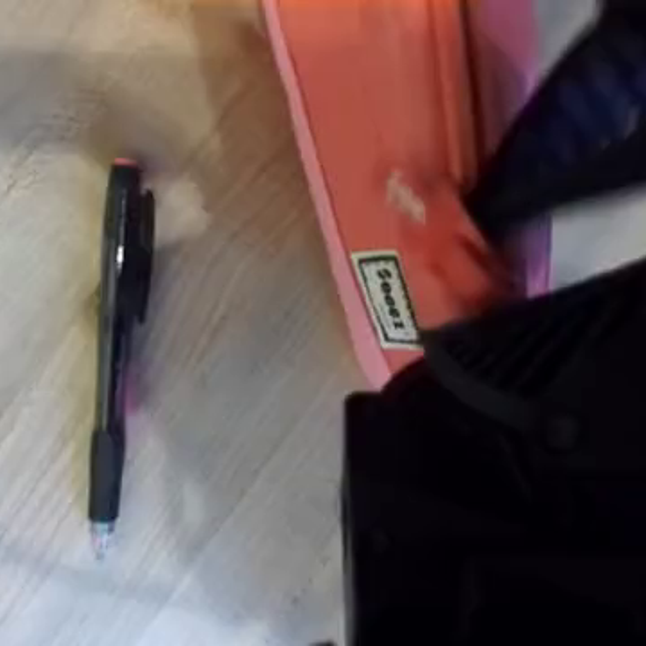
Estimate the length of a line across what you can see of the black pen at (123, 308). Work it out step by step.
Real size ≈ 14.4 cm
Edges: (107, 550), (133, 162)
Size in pixels = √((133 − 107)² + (550 − 162)²) = 389 px
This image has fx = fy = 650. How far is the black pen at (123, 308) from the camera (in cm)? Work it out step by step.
Distance from the camera = focal length × real size / size in pixels = 650 × 14.4 / 389 = 24.1 cm
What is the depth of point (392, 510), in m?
0.14
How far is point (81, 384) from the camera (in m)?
0.24
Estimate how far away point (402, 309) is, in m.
0.22
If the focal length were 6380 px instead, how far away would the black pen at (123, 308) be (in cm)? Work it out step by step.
Distance from the camera = focal length × real size / size in pixels = 6380 × 14.4 / 389 = 236.2 cm
